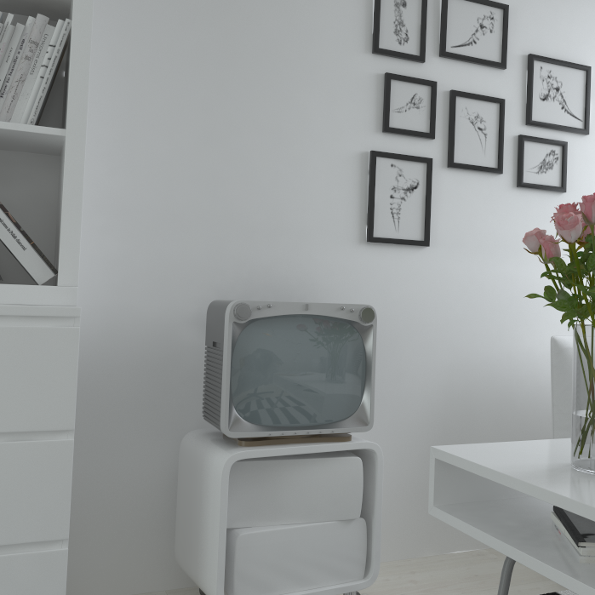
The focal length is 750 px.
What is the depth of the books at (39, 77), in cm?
194.0
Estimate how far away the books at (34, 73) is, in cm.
193.6
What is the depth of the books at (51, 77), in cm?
193.2
